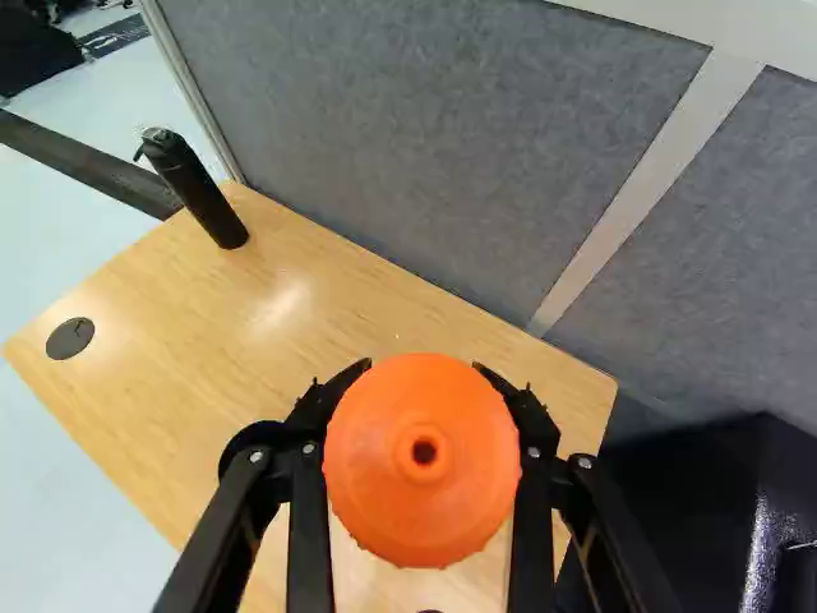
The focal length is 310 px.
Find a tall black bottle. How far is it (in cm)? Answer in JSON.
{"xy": [192, 189], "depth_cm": 56.6}
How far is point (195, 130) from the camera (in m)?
2.105
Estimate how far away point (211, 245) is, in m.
0.711
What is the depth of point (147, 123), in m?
2.159
